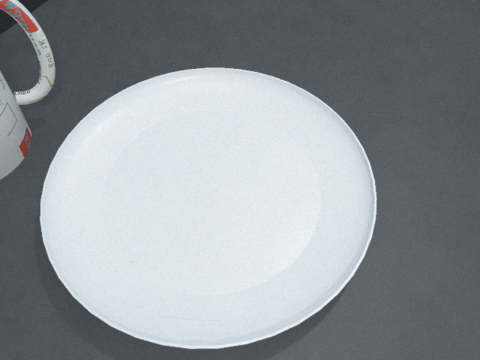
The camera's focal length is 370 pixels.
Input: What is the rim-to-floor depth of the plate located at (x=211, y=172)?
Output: About 1.7 cm.
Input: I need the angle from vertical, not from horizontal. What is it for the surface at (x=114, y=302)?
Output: About 65°.
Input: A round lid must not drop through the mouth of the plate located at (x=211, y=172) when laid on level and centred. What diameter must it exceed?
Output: About 21.6 cm.
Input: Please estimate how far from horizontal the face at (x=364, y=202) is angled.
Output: About 37°.
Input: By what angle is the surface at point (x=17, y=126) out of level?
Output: About 85°.
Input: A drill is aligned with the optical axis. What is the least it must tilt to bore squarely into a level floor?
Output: About 35°.
